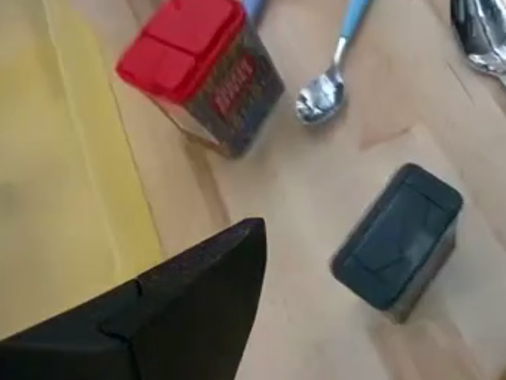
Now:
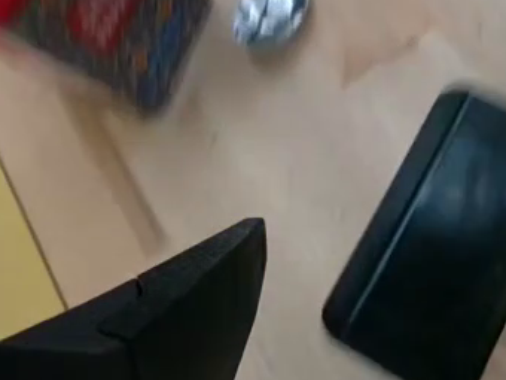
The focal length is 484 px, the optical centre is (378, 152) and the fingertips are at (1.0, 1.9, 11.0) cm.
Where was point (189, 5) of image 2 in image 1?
[271, 92]
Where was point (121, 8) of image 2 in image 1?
[235, 93]
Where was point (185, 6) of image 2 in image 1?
[268, 92]
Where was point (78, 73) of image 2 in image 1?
[206, 130]
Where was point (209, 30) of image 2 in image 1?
[279, 106]
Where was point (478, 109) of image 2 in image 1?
[420, 175]
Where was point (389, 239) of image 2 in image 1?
[353, 249]
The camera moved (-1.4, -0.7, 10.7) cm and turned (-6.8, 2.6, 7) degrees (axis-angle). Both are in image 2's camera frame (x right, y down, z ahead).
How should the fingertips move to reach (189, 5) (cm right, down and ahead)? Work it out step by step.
Match in image 1: (271, 92)
Lens distortion: small
With the camera's turn undone = (271, 92) rotated by (6.8, -2.6, -7) degrees = (235, 47)
Disparity in x = 235 − 189 = 46 px
Pixels from centre = 235 − 378 = -143 px
Depth = (focal length × move right − pixels from centre × move ahead) / disparity = (484 × (-1.4) − (-143) × 10.7) / 46 = (-677.6 − (-1530.1)) / 46 = 852.5 / 46 = 18.5 cm
Right of the camera = (x − centre x) × depth / focal length = (189 − 378) × 18.5 / 484 = -7.2 cm
Down from the camera = (y − centre y) × depth / focal length = (5 − 152) × 18.5 / 484 = -5.6 cm
From the fingertips = (right, down, depth) − fingertips = (-7.2, -5.6, 18.5) − (1.0, 1.9, 11.0) = (-8.2, -7.5, 7.5) cm
Between the fingers? no
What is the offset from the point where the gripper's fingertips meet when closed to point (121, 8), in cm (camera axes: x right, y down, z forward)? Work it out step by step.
Match in image 1: (235, 93)
Lens distortion: small
With the camera's turn undone = (235, 93) rotated by (6.8, -2.6, -7) degrees = (198, 52)
Disparity in x = 198 − 121 = 77 px
Pixels from centre = 198 − 378 = -180 px
Depth = (focal length × move right − pixels from centre × move ahead) / disparity = (484 × (-1.4) − (-180) × 10.7) / 77 = (-677.6 − (-1926)) / 77 = 1248.4 / 77 = 16.2 cm
Right of the camera = (x − centre x) × depth / focal length = (121 − 378) × 16.2 / 484 = -8.6 cm
Down from the camera = (y − centre y) × depth / focal length = (8 − 152) × 16.2 / 484 = -4.8 cm
From the fingertips = (right, down, depth) − fingertips = (-8.6, -4.8, 16.2) − (1.0, 1.9, 11.0) = (-9.6, -6.7, 5.2) cm
Between the fingers? no
